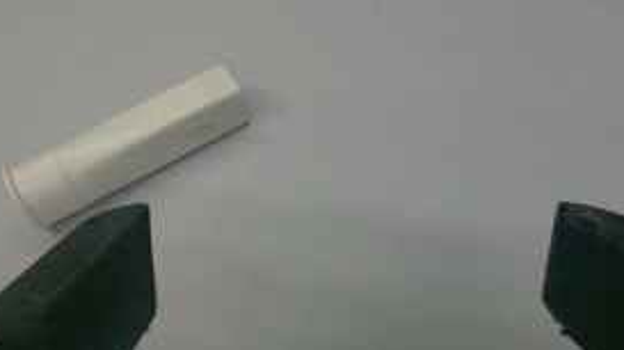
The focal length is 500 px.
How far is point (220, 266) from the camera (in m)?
0.17
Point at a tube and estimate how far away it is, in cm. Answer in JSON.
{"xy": [129, 147], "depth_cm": 17.7}
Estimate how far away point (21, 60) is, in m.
0.24
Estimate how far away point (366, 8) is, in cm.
23.1
